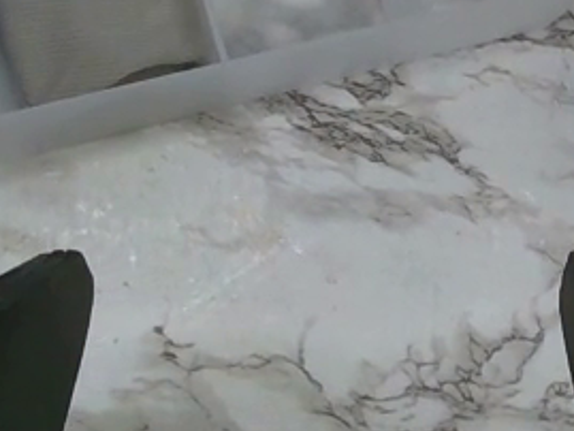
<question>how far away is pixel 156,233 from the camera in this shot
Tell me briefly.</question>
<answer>About 31.8 cm.</answer>
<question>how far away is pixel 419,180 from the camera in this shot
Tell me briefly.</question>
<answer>About 32.8 cm.</answer>
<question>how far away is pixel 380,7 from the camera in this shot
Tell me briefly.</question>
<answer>About 33.5 cm.</answer>
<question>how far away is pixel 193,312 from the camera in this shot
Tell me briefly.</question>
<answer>About 31.6 cm.</answer>
